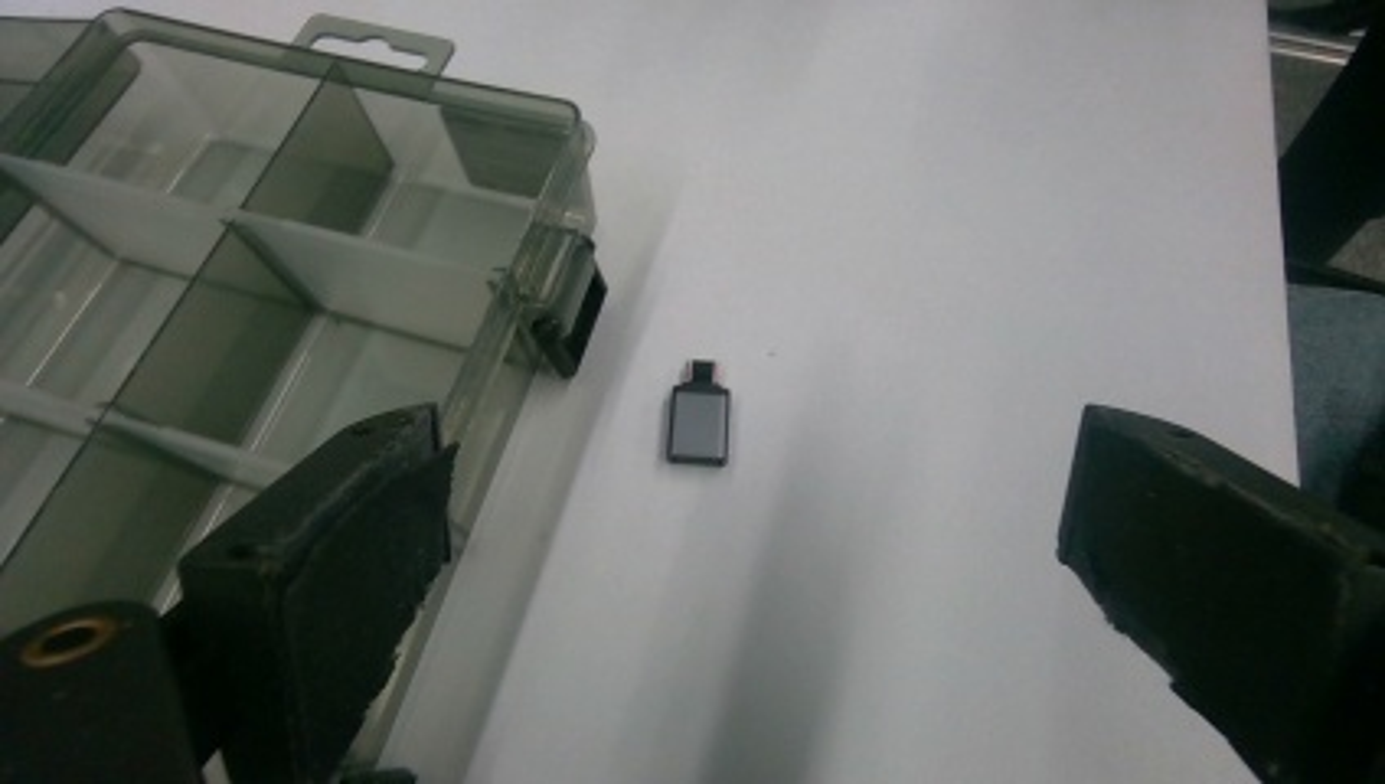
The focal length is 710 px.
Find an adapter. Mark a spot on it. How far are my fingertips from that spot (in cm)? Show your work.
Where the fingertips would meet: at (753, 439), depth ≈ 11.4 cm
Adapter: at (700, 423), depth ≈ 17.2 cm
Forward = object depth − fingertip depth = 17.2 − 11.4 = 5.8 cm
Right of the fingertips ≈ -0.8 cm
Down from the fingertips ≈ 0.0 cm
Total distance = √(forward² + right² + down²) = √(5.8² + (-0.8)² + 0.0²) = 5.9 cm
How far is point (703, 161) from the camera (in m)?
0.21
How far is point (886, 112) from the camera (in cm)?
21.9
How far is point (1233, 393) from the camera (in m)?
0.18
